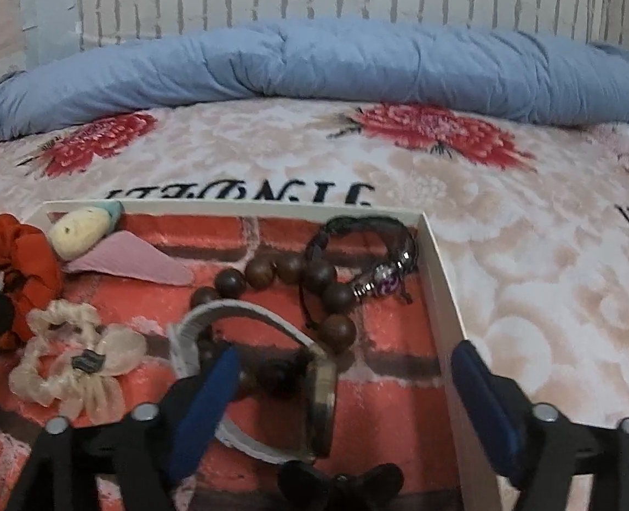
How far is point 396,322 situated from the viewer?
187mm

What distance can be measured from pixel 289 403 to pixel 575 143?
684mm

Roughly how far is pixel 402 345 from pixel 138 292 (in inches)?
6.61

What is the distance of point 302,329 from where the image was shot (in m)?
0.184

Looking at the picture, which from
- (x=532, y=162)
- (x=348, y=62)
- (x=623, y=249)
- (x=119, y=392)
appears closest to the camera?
(x=119, y=392)

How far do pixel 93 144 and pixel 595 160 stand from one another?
857mm

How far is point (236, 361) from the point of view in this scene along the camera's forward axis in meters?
0.109

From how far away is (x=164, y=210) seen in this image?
0.236 meters

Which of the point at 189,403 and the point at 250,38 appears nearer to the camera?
the point at 189,403

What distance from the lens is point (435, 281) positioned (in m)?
0.183

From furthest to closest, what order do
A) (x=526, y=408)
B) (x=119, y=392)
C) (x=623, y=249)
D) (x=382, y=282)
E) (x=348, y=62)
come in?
1. (x=348, y=62)
2. (x=623, y=249)
3. (x=382, y=282)
4. (x=119, y=392)
5. (x=526, y=408)

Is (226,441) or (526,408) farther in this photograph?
(226,441)

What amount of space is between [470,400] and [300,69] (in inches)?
22.83

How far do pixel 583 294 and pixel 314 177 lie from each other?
10.12 inches

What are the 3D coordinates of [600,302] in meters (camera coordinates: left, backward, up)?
(-0.205, -0.178, -0.035)

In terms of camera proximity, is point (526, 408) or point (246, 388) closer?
point (526, 408)

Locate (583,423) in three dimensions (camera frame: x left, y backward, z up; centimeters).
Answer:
(-14.0, -11.9, -9.1)

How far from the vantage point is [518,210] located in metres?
0.258

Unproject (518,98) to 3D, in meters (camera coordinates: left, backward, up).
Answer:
(-0.377, -0.501, 0.299)

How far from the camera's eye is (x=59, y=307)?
0.495 ft

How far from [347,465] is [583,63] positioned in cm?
80.2

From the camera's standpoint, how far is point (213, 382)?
91 mm

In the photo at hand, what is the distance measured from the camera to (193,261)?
0.742 ft
